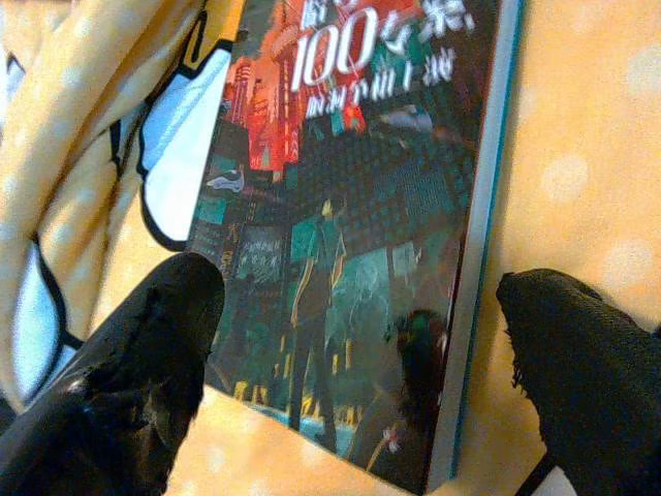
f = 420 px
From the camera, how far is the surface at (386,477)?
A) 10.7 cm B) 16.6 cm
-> A
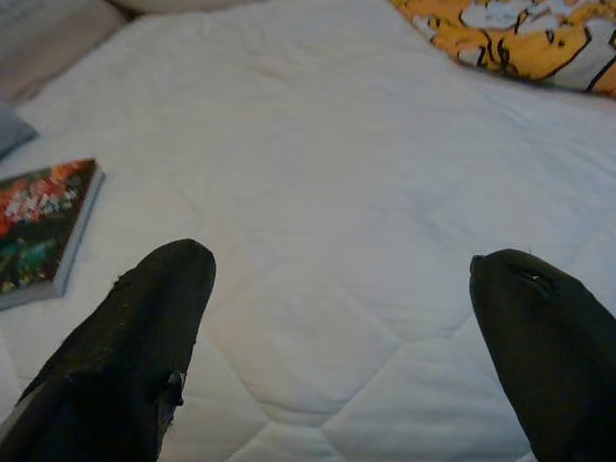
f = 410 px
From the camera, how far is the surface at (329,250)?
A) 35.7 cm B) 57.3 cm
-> A
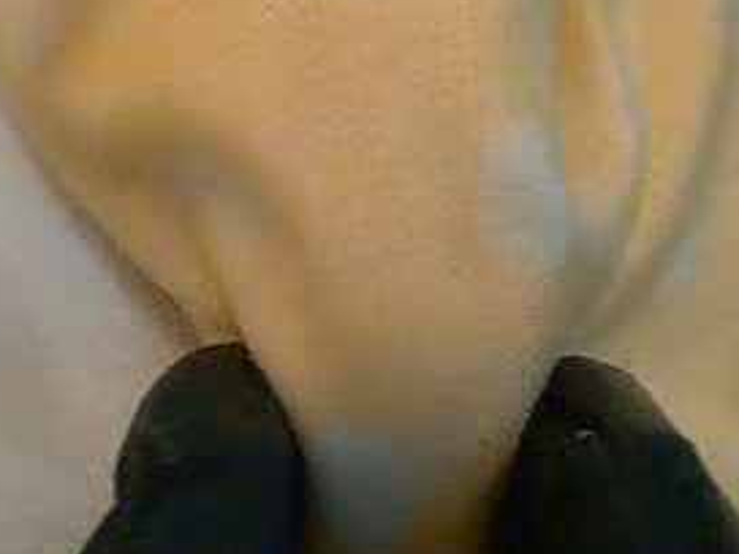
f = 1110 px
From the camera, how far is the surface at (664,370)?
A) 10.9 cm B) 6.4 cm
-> A
